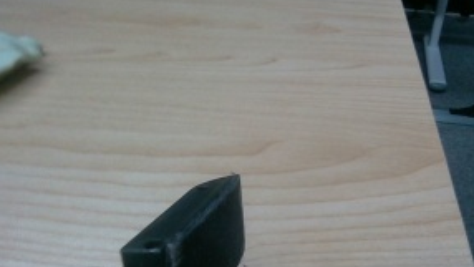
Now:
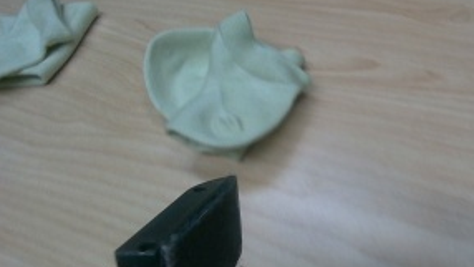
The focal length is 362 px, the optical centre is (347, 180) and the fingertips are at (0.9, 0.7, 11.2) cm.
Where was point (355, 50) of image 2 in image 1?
[96, 43]
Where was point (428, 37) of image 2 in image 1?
[162, 34]
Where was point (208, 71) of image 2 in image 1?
out of view
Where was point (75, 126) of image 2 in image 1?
out of view
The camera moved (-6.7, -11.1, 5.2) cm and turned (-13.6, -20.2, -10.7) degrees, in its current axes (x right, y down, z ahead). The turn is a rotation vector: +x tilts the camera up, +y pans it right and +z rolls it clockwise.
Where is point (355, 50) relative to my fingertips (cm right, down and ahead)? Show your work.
Same point in image 1: (96, 43)
Lens distortion: small
Without the rotation = (96, 43) rotated by (13.6, 20.2, 10.7) degrees = (268, -69)
Disparity in y = -69 − 50 = -119 px
Pixels from centre = -69 − 180 = -249 px
Depth = (focal length × move down − pixels from centre × move ahead) ÷ disparity = (362 × (-11.1) − (-249) × 5.2) ÷ (-119) = (-4018.2 − (-1294.8)) ÷ (-119) = -2723.4 ÷ (-119) = 22.9 cm
Right of the camera = (x − centre x) × depth ÷ focal length = (355 − 347) × 22.9 ÷ 362 = 0.5 cm
Down from the camera = (y − centre y) × depth ÷ focal length = (50 − 180) × 22.9 ÷ 362 = -8.2 cm
Offset = (right, down, depth) − fingertips = (0.5, -8.2, 22.9) − (0.9, 0.7, 11.2) = (-0.4, -8.9, 11.7) cm
Is that point where the fingertips would close? no
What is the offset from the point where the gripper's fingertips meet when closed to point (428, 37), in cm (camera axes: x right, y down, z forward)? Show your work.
Same point in image 1: (162, 34)
Lens distortion: small
Without the rotation = (162, 34) rotated by (13.6, 20.2, 10.7) degrees = (327, -80)
Disparity in y = -80 − 37 = -117 px
Pixels from centre = -80 − 180 = -260 px
Depth = (focal length × move down − pixels from centre × move ahead) ÷ disparity = (362 × (-11.1) − (-260) × 5.2) ÷ (-117) = (-4018.2 − (-1352)) ÷ (-117) = -2666.2 ÷ (-117) = 22.8 cm
Right of the camera = (x − centre x) × depth ÷ focal length = (428 − 347) × 22.8 ÷ 362 = 5.1 cm
Down from the camera = (y − centre y) × depth ÷ focal length = (37 − 180) × 22.8 ÷ 362 = -9.0 cm
Offset = (right, down, depth) − fingertips = (5.1, -9.0, 22.8) − (0.9, 0.7, 11.2) = (4.2, -9.7, 11.6) cm
Is that point where the fingertips would close? no
